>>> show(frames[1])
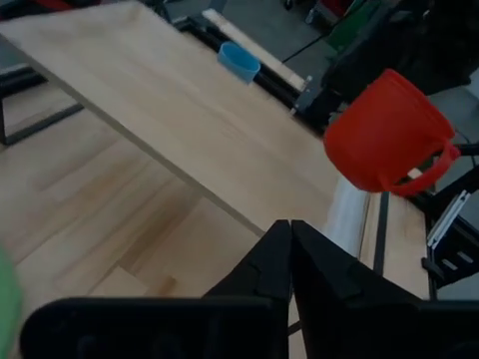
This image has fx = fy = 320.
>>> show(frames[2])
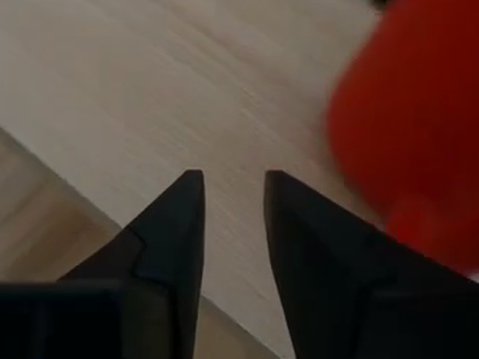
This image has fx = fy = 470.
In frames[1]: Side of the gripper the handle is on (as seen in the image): right
